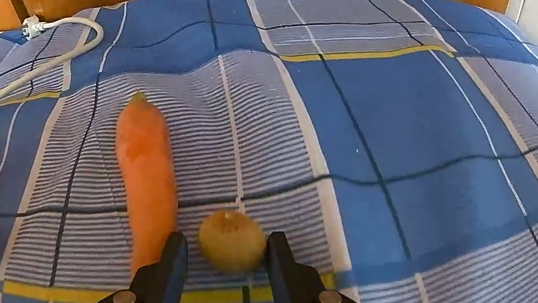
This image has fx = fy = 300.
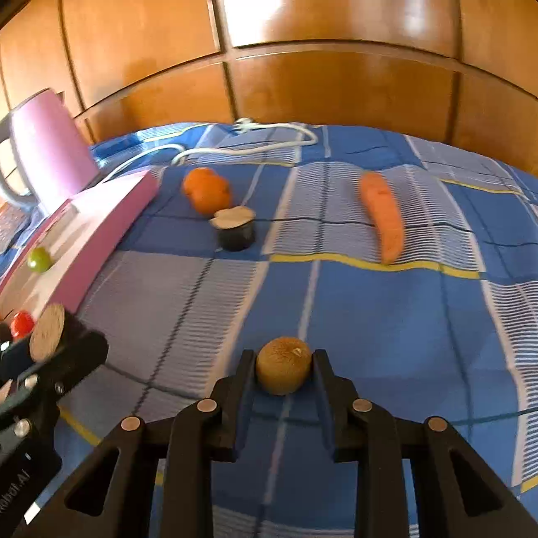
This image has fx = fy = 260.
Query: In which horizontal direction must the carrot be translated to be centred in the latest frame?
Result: Left
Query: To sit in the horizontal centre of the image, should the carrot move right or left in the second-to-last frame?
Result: Right
